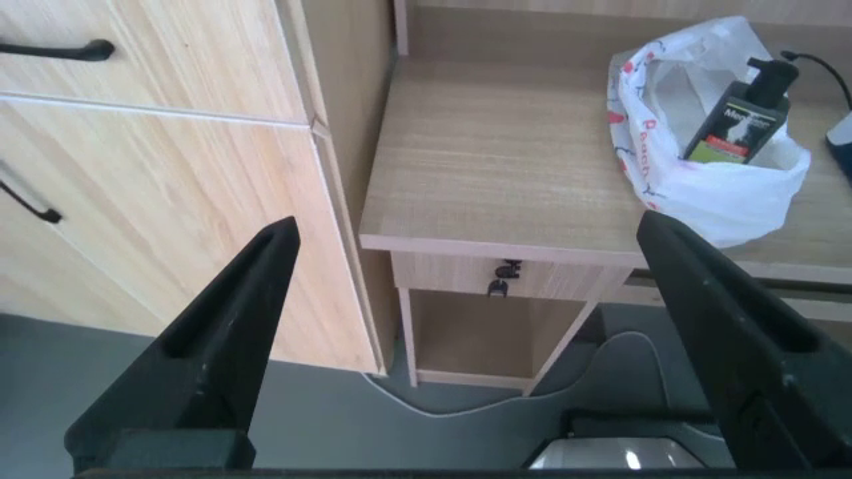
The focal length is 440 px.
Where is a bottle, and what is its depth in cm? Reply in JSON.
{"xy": [747, 117], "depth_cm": 46.3}
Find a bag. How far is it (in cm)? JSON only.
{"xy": [728, 198], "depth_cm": 42.0}
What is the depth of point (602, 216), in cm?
49.2
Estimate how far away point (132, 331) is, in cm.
107.8
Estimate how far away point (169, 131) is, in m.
0.44
